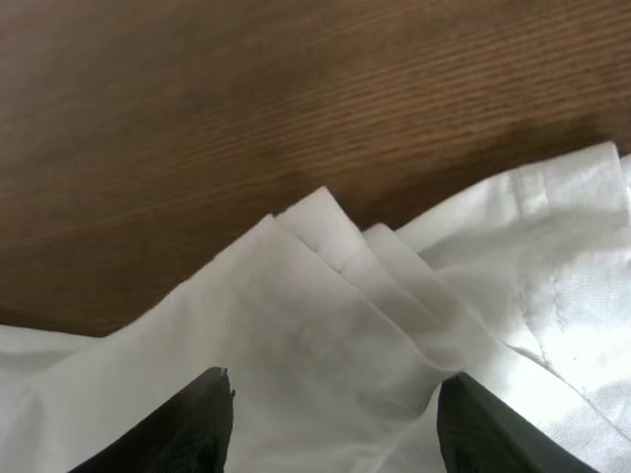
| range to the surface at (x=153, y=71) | 17.9 centimeters. |
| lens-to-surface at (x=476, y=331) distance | 10.3 centimeters. |
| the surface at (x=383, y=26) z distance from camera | 14.4 centimeters. |
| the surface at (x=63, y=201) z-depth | 18.3 centimeters. |
